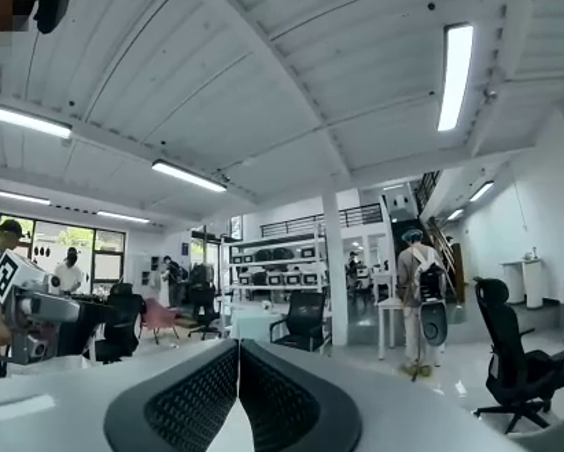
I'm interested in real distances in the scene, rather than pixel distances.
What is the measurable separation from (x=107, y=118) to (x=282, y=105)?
1932mm

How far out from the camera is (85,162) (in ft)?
7.31

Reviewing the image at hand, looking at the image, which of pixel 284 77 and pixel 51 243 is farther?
pixel 51 243

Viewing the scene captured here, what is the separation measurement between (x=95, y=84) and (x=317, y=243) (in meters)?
3.36

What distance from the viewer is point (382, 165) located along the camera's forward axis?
135.29 inches

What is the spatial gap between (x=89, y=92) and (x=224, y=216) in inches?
146.25

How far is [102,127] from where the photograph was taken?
174.1 centimetres

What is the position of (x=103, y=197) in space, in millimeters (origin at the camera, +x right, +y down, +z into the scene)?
(-3471, -636, 3159)

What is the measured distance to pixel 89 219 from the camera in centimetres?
373.5

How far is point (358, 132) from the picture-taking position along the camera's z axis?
262.6cm

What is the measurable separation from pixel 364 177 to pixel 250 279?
278.7 cm

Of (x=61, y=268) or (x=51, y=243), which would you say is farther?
(x=51, y=243)

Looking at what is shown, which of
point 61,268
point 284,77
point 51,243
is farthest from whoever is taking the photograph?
point 51,243

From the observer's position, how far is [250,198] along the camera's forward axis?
4275 millimetres

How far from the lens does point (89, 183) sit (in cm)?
277.6

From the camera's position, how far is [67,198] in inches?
114.90

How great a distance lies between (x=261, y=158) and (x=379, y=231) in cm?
683.1

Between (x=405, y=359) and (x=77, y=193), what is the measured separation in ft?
19.58

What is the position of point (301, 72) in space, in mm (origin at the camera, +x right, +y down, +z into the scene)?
(218, -1379, 1671)

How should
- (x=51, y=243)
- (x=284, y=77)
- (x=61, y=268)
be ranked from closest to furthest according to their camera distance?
(x=284, y=77) → (x=61, y=268) → (x=51, y=243)

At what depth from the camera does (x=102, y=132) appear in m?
1.75

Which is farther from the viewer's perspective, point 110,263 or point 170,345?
point 110,263

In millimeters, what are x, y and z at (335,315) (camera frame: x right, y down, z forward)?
(927, 1466, 3304)
